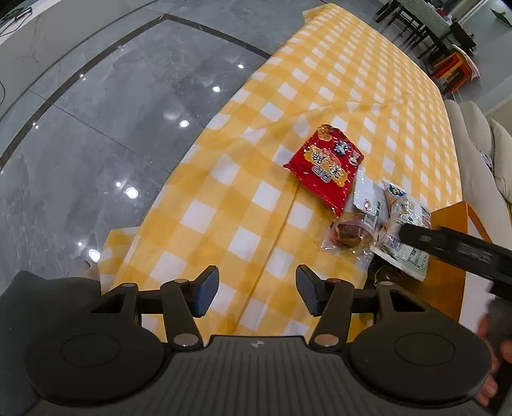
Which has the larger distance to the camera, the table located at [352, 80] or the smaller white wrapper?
Looks like the table.
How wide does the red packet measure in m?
Best guess: 0.083m.
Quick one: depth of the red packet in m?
Roughly 0.279m from the viewpoint.
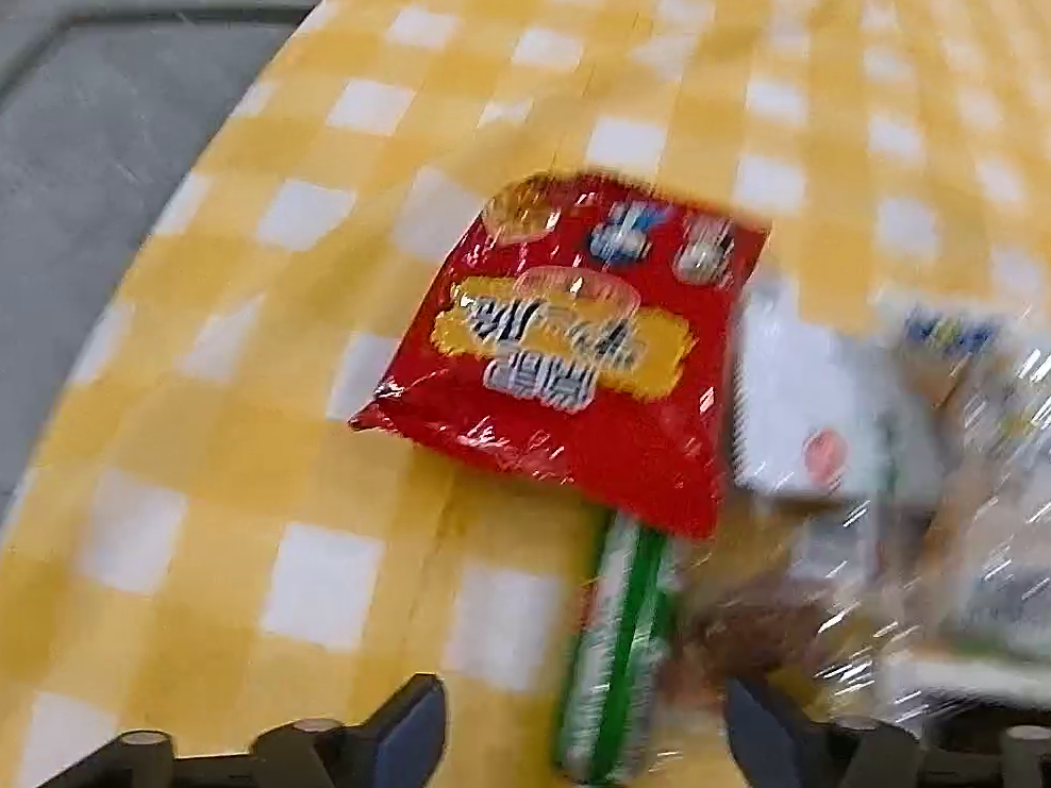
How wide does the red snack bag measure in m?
Best guess: 0.082m.
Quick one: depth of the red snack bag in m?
Roughly 0.199m from the viewpoint.
